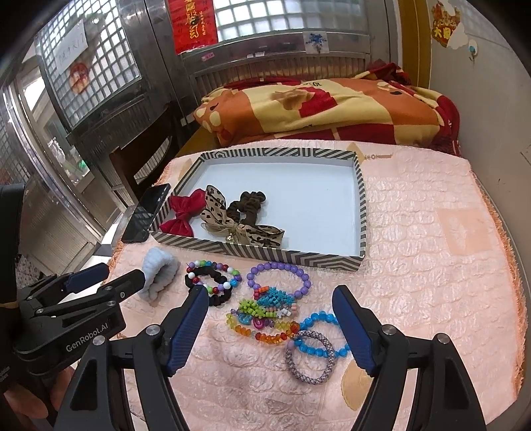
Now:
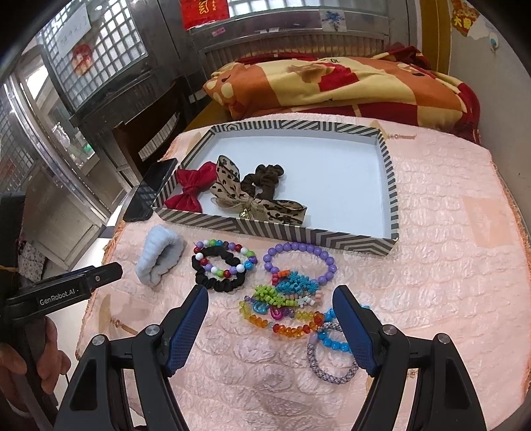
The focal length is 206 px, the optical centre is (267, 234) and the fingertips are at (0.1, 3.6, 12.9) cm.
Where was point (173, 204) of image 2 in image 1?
[167, 228]
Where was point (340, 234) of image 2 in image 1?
[311, 254]
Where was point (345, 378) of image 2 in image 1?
[320, 379]
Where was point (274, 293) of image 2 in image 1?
[256, 306]
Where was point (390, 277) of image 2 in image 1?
[361, 290]
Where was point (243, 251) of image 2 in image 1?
[229, 270]
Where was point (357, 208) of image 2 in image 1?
[331, 228]
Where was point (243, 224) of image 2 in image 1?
[228, 247]
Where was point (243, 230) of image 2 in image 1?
[229, 252]
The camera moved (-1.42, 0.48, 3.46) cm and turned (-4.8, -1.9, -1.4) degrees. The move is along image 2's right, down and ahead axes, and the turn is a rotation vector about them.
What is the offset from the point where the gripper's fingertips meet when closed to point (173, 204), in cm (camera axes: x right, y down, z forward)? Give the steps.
Match in image 1: (167, 228)
Lens distortion: small
Without the rotation = (167, 228) rotated by (4.8, 1.9, 1.4) degrees = (175, 209)
Shift in y = 209 - 204 = 5 px, too small to triangulate
Depth by eye ≈ 27.8 cm
Right of the camera ≈ -13.9 cm
Down from the camera ≈ -4.5 cm
Offset = (right, down, depth) - fingertips = (-13.9, -4.5, 27.8) - (0.1, 3.6, 12.9) = (-14.0, -8.1, 14.9) cm
Between the fingers? no
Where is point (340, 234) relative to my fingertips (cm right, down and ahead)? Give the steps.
Match in image 1: (311, 254)
Lens distortion: too large to triangulate
Depth by eye ≈ 19.2 cm
Right of the camera ≈ 7.1 cm
Down from the camera ≈ -0.1 cm
Offset = (right, down, depth) - fingertips = (7.1, -0.1, 19.2) - (0.1, 3.6, 12.9) = (7.0, -3.7, 6.3) cm
Between the fingers? no
